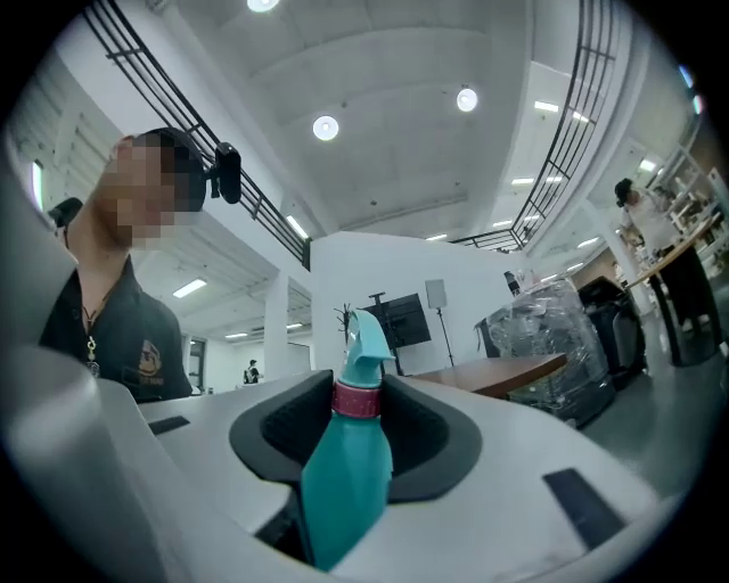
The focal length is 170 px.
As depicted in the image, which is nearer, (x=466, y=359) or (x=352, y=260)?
(x=466, y=359)

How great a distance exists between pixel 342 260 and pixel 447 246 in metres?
1.802

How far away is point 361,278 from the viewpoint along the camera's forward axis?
9.159ft

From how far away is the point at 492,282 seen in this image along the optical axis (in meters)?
2.245

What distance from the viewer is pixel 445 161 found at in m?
3.555

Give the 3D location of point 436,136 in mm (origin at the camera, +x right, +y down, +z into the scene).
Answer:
(1749, -3527, 2981)

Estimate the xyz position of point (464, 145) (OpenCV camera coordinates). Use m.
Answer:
(2.550, -3.559, 3.115)

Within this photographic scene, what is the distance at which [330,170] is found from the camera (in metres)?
3.637

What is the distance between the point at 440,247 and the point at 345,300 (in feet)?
5.785

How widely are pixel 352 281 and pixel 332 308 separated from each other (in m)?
0.545

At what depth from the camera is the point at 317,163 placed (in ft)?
11.278

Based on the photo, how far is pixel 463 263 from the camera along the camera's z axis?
2432 mm

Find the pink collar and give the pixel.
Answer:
(355, 399)

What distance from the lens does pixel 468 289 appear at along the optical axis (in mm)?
2288

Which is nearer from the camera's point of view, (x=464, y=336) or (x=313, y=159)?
(x=464, y=336)

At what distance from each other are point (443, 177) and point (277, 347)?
5.436 meters

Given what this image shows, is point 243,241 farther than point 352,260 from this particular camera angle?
No

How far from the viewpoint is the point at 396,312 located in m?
2.180
